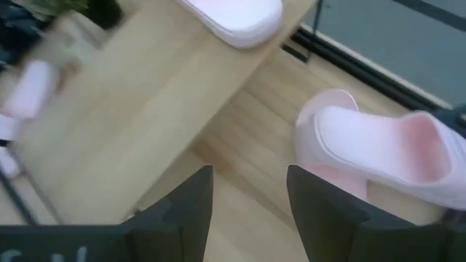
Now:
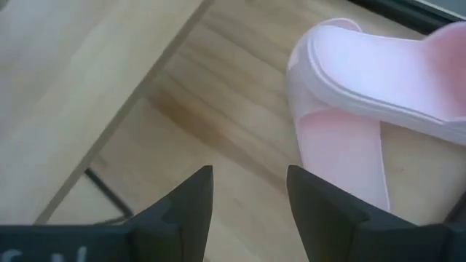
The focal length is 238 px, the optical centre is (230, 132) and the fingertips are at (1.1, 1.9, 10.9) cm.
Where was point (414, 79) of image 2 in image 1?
[390, 150]
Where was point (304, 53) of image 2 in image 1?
[313, 127]
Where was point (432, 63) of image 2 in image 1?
[404, 138]
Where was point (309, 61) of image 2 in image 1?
[315, 134]
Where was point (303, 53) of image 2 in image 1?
[311, 125]
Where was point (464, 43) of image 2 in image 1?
[426, 127]
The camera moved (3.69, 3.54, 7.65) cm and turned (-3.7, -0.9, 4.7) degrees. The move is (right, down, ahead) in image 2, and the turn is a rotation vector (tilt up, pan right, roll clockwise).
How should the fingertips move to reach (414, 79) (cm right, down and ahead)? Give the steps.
Match in image 1: (390, 150)
Lens distortion: small
Corrected for the turn = (390, 150) rotated by (3.7, 0.9, -4.7) degrees = (396, 121)
Parallax in y = 121 − 79 = 42 px
Pixels from centre = 121 − 132 = -11 px
Depth = (focal length × move down − pixels from centre × move ahead) ÷ parallax = (238 × 3.54 − (-11) × 7.65) ÷ 42 = (842.52 − (-84.15)) ÷ 42 = 926.67 ÷ 42 = 22.1 cm
Right of the camera ≈ 17.4 cm
Down from the camera ≈ -5.0 cm
From the fingertips = (right, down, depth) − fingertips = (17.4, -5.0, 22.1) − (1.1, 1.9, 10.9) = (16.3, -6.9, 11.2) cm
Between the fingers? no
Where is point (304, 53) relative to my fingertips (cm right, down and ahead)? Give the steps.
Match in image 1: (313, 127)
Lens distortion: small
Corrected for the turn = (313, 127) rotated by (3.7, 0.9, -4.7) degrees = (316, 105)
Parallax in y = 105 − 53 = 52 px
Pixels from centre = 105 − 132 = -27 px
Depth = (focal length × move down − pixels from centre × move ahead) ÷ parallax = (238 × 3.54 − (-27) × 7.65) ÷ 52 = (842.52 − (-206.55)) ÷ 52 = 1049.07 ÷ 52 = 20.2 cm
Right of the camera = (x − centre x) × depth ÷ focal length = (304 − 230) × 20.2 ÷ 238 = 6.3 cm
Down from the camera = (y − centre y) × depth ÷ focal length = (53 − 132) × 20.2 ÷ 238 = -6.7 cm
From the fingertips = (right, down, depth) − fingertips = (6.3, -6.7, 20.2) − (1.1, 1.9, 10.9) = (5.2, -8.6, 9.3) cm
Between the fingers? no
